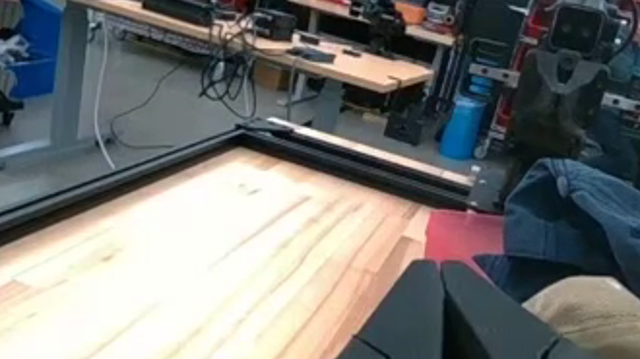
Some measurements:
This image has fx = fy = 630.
From where the camera is, is pixel (419, 253) the more distant one compared to pixel (51, 218)? (yes/no)
=> yes
When you look at this picture and think about how far things are from the camera, which would you say is nearer, pixel (2, 356) or pixel (384, 76)?
=> pixel (2, 356)
Which is the more faraway one, pixel (148, 111) or pixel (158, 276)?
=> pixel (148, 111)
How far away does pixel (24, 295) sit from the point where this was shot? Don't use digits.
=> forty-three centimetres
